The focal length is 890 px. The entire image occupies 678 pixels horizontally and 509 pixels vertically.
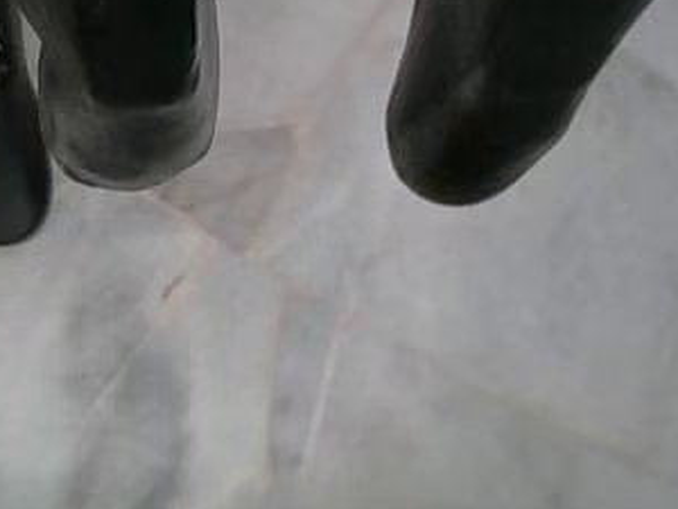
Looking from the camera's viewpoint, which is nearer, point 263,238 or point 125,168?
point 125,168

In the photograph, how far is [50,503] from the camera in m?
0.61

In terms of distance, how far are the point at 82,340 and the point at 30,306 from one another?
1.68 inches

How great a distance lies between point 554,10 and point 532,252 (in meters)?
0.63

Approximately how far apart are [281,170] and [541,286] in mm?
214

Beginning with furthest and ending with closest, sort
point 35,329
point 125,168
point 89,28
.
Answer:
point 35,329, point 125,168, point 89,28

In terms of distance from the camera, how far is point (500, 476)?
68.7cm

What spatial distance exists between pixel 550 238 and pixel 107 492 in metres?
0.37

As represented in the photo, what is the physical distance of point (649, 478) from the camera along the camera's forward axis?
718mm

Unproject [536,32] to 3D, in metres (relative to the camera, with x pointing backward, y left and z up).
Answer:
(-0.069, -0.015, 0.017)

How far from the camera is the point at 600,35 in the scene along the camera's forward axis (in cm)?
6.8

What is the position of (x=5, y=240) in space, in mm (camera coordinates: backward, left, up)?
(-589, 227, 8)

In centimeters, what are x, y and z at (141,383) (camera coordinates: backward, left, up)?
(-62.0, 13.8, -9.0)

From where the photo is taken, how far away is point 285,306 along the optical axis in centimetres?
64.2

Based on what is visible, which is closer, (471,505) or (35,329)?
(35,329)

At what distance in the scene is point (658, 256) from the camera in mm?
712

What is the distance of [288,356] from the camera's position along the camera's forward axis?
644 millimetres

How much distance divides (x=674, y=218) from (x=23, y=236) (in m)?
0.49

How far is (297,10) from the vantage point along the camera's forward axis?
2.076 feet

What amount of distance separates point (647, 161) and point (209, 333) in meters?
0.36

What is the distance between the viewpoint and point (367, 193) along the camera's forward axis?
0.65 metres

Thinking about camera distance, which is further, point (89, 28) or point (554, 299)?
point (554, 299)

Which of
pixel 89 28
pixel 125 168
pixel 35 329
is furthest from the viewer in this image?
pixel 35 329
